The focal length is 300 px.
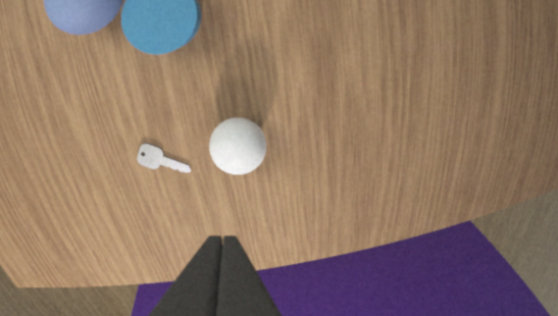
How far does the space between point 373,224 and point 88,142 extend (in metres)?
0.293

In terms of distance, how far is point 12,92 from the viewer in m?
0.190

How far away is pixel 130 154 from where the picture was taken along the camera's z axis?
23.7 centimetres

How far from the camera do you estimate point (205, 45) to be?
21.1 cm

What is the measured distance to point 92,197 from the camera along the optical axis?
24.7 cm

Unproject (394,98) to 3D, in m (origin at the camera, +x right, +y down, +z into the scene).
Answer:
(0.102, -0.053, 0.252)

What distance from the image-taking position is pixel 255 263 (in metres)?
0.310

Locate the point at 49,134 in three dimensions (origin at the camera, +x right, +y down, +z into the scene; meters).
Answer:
(-0.202, -0.024, 0.214)

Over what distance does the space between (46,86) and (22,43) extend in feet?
0.150

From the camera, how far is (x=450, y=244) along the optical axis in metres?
0.754

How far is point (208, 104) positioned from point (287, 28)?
0.085 m

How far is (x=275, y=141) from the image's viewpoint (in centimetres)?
25.3

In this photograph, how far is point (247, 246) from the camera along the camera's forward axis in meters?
0.297

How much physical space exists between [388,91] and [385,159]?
0.217 ft

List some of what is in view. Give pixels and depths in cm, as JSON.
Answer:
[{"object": "key", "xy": [158, 158], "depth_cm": 23.9}, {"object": "ball", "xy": [238, 146], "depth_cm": 20.5}, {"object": "cylinder", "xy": [160, 16], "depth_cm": 16.8}]
